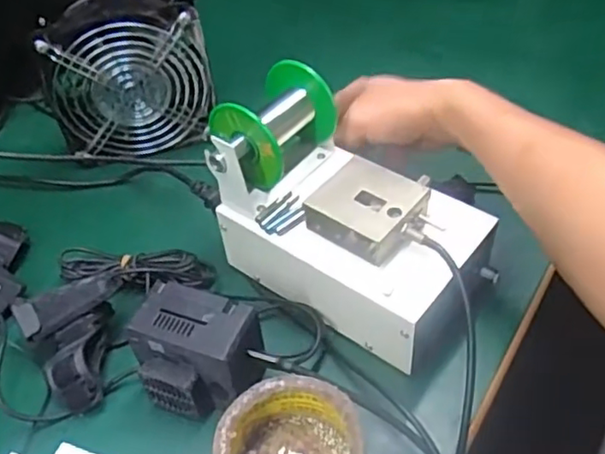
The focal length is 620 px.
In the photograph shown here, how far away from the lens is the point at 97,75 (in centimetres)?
55.9

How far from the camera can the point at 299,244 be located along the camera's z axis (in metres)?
0.444

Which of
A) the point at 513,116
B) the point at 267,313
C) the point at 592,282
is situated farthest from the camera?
the point at 267,313

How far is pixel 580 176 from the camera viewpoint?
345 mm

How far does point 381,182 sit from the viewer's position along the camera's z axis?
0.445 metres

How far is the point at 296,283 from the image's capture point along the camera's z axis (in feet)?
1.533

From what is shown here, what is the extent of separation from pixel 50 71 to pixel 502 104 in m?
0.382

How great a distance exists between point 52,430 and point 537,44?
0.653 m

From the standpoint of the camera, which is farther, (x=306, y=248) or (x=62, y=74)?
(x=62, y=74)

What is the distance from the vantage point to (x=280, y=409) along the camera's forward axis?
405mm

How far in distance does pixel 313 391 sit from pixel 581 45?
55.9cm

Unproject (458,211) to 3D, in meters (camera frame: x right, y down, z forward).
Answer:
(0.113, -0.011, 0.448)

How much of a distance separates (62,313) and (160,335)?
10.4 cm

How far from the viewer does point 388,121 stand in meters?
0.485

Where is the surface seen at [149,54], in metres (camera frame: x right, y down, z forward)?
(-0.141, -0.159, 0.569)

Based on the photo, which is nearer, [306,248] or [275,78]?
[306,248]

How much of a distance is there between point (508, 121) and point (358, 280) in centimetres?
15.0

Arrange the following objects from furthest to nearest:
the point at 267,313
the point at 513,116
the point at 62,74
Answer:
the point at 62,74, the point at 267,313, the point at 513,116

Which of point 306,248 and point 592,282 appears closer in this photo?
point 592,282

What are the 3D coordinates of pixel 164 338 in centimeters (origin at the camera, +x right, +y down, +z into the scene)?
(-8.8, 7.1, 39.3)

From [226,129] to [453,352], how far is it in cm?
22.8

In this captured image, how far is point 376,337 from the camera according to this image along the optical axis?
17.54 inches

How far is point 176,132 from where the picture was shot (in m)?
0.604
